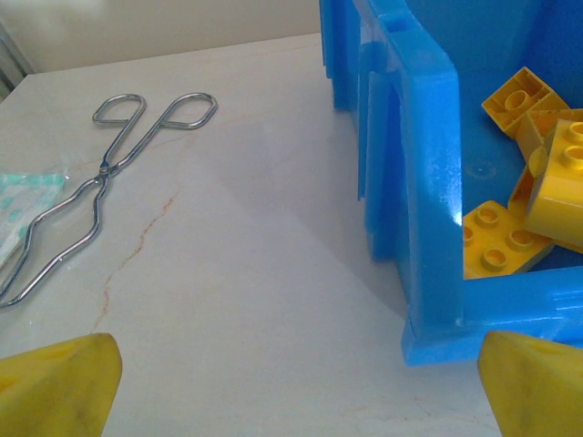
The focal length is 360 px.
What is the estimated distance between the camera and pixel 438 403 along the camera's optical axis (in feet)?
0.45

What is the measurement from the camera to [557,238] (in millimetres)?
140

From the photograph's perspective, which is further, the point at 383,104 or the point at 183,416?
the point at 183,416

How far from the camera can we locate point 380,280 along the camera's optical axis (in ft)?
0.57

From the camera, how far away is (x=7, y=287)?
0.635ft

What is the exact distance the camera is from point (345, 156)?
0.24m

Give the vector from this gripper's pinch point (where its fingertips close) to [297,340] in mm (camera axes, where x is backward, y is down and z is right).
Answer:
(-66, 19, 1)

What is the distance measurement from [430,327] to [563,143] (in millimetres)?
103

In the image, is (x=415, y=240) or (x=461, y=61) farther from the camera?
(x=461, y=61)

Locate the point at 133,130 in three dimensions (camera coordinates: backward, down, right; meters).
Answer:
(-0.288, -0.071, -0.128)

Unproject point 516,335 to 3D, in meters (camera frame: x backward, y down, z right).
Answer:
(-0.085, 0.028, 0.054)

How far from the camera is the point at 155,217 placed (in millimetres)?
220

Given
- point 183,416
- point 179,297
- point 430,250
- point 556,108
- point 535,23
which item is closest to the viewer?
point 430,250

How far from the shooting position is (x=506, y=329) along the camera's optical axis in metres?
0.10

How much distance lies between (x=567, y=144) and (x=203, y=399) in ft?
0.59

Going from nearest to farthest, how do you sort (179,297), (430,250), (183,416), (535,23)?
(430,250), (183,416), (179,297), (535,23)

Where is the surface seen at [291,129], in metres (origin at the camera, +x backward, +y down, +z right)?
(-0.263, -0.065, 0.000)

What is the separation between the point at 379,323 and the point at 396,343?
11mm

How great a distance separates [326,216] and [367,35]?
101 mm

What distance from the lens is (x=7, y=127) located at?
31.5cm

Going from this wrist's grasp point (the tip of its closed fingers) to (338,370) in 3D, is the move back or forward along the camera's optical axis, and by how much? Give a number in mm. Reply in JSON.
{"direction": "forward", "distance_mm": 55}

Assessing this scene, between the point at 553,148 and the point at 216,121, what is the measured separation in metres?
0.22

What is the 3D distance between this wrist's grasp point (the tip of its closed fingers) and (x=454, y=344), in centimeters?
5.0

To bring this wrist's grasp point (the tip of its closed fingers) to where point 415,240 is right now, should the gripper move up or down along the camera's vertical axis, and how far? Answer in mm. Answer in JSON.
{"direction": "up", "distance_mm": 29}

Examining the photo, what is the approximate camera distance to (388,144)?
0.12 m

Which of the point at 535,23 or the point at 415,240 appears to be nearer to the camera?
the point at 415,240

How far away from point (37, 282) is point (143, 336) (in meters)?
0.08
